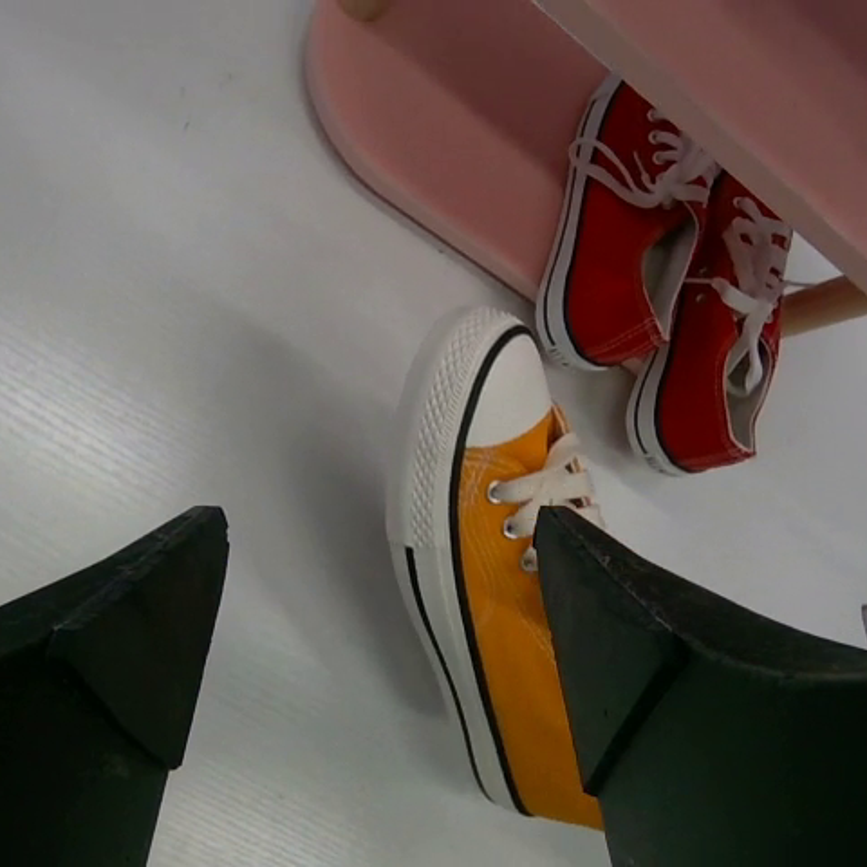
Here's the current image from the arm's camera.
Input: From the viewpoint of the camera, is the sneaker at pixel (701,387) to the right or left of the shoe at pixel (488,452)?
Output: right
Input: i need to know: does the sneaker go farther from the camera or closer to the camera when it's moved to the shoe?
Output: closer
